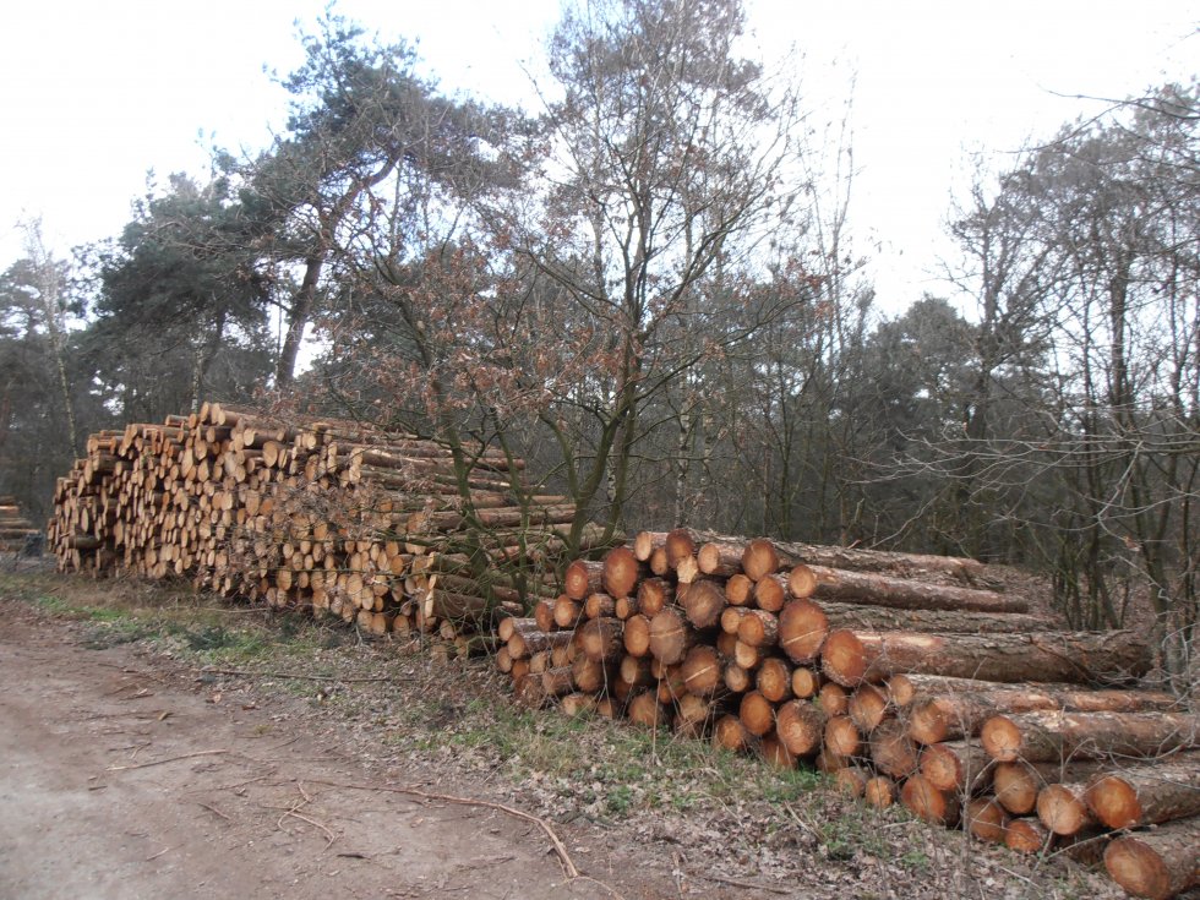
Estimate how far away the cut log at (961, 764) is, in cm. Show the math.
Opposite edges: (918, 768), (994, 768)
True span ~ 39.4 cm
Span in the image = 994 - 918 = 76 px
Focal length ~ 880 px
Distance = focal length * true span / span in the image = 880 * 39.4 / 76 = 456.2 cm
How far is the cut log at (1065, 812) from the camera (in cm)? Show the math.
Opposite edges: (1036, 810), (1089, 810)
True span ~ 25.8 cm
Span in the image = 1089 - 1036 = 53 px
Distance = focal length * true span / span in the image = 880 * 25.8 / 53 = 428.4 cm
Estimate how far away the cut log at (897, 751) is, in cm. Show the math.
Opposite edges: (894, 717), (894, 778)
True span ~ 33.5 cm
Span in the image = 778 - 717 = 61 px
Distance = focal length * true span / span in the image = 880 * 33.5 / 61 = 483.3 cm
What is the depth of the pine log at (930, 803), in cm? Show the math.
Opposite edges: (902, 786), (960, 820)
True span ~ 35.1 cm
Span in the image = sqrt((960 - 902)**2 + (820 - 786)**2) = 67 px
Distance = focal length * true span / span in the image = 880 * 35.1 / 67 = 461.0 cm
